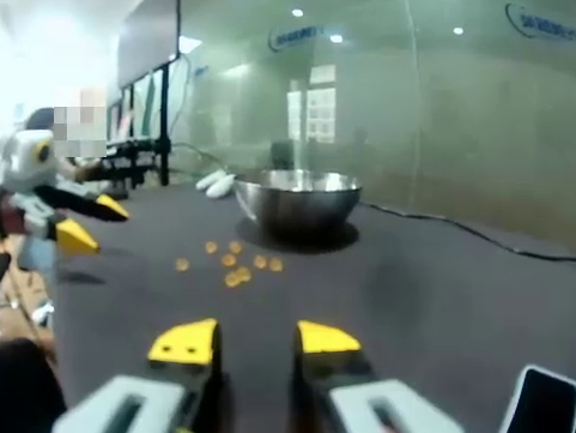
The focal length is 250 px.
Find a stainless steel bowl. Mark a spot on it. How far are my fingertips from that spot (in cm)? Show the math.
Where the fingertips would meet: at (276, 310), depth ≈ 12.8 cm
Stainless steel bowl: at (291, 202), depth ≈ 30.0 cm
Ahead = object depth − fingertip depth = 30.0 − 12.8 = 17.2 cm
Right of the fingertips ≈ 3.2 cm
Down from the fingertips ≈ -6.2 cm
Total distance = √(ahead² + right² + down²) = √(17.2² + 3.2² + (-6.2)²) = 18.6 cm
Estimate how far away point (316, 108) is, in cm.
72.8
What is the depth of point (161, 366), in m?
0.065
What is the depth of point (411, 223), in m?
0.453
